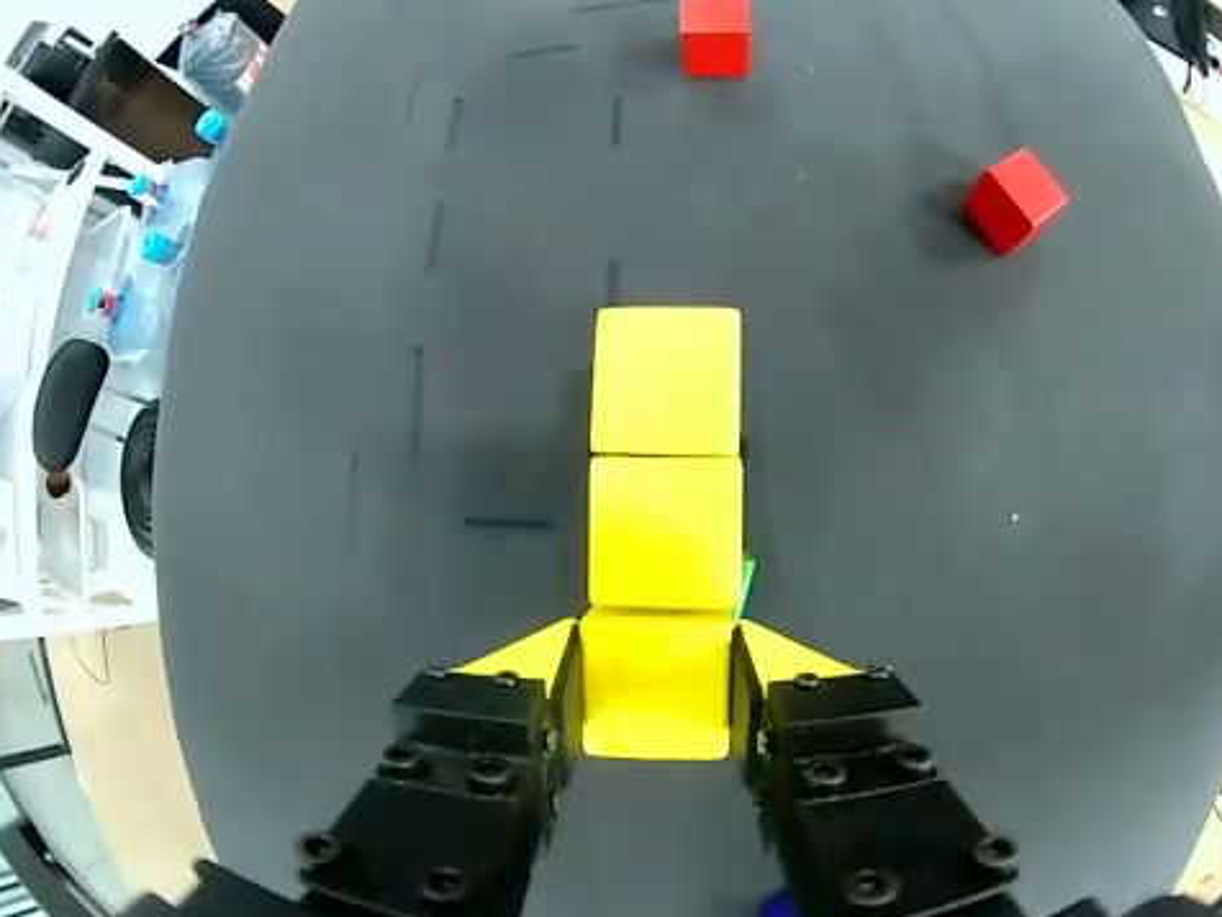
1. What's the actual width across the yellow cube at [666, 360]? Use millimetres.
30 mm or so.
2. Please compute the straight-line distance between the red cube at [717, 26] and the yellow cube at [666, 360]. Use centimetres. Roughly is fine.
roughly 18 cm
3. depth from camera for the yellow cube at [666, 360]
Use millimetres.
Maybe 110 mm.
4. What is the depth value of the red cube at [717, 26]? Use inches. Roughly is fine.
Maybe 7 in.
